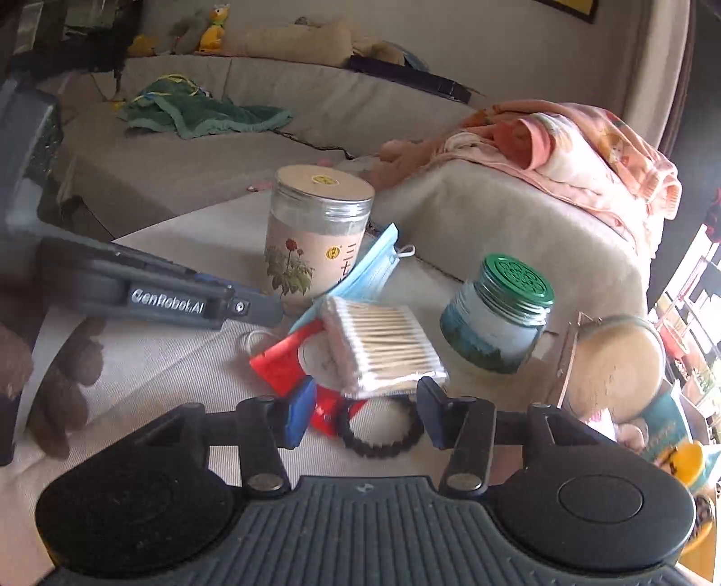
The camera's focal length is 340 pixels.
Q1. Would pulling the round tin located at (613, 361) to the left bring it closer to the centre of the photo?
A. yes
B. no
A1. A

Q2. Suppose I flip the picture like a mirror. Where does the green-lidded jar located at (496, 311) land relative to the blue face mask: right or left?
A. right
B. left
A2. B

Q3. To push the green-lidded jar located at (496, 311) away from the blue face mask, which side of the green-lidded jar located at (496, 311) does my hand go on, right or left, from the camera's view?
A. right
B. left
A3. B

